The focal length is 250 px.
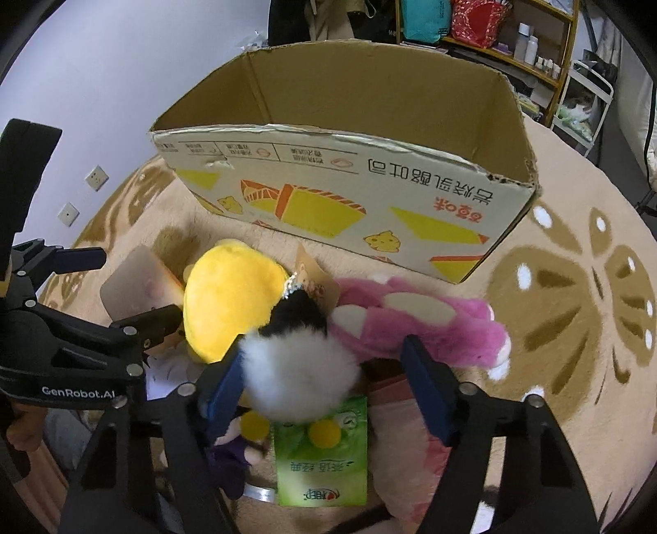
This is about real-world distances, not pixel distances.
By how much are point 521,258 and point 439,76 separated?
0.551 feet

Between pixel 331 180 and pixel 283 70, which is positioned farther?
pixel 283 70

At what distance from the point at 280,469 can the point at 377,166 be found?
16.3cm

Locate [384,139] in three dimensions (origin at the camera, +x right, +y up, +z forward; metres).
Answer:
(0.022, 0.051, 0.087)

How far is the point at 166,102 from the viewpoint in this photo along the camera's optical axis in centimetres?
73.3

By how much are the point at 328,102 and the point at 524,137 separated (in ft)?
0.635

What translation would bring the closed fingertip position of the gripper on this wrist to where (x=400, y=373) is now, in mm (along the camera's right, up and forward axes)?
(47, -29, 23)

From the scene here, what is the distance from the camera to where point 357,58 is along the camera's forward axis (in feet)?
0.522

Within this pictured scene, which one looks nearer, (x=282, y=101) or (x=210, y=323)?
(x=210, y=323)

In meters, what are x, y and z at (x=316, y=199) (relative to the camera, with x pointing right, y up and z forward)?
(-0.006, 0.042, 0.142)

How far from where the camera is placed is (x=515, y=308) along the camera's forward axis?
0.513 ft

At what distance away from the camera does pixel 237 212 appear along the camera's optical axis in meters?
0.202

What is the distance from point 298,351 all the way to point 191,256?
0.166 metres

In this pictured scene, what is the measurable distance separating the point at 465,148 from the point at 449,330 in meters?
0.187

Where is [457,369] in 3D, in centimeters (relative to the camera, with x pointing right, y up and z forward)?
(8.9, -6.6, 14.9)

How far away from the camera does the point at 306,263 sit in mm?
140

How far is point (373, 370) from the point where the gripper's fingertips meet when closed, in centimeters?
4.8

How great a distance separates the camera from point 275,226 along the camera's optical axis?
20.0cm

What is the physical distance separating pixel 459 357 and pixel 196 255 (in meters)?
0.222

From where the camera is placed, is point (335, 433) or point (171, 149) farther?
point (171, 149)

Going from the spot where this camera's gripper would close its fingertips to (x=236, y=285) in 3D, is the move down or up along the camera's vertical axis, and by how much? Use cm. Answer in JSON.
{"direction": "up", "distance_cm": 2.9}

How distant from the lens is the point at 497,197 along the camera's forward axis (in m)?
0.085

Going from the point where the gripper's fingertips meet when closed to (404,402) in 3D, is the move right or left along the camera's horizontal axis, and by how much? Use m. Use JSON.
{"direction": "right", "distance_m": 0.044}

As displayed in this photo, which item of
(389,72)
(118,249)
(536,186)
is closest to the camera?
(536,186)

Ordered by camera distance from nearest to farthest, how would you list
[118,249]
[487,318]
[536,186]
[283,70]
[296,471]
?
[536,186]
[296,471]
[487,318]
[283,70]
[118,249]

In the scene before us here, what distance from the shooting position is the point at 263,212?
7.28 inches

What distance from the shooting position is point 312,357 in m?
0.106
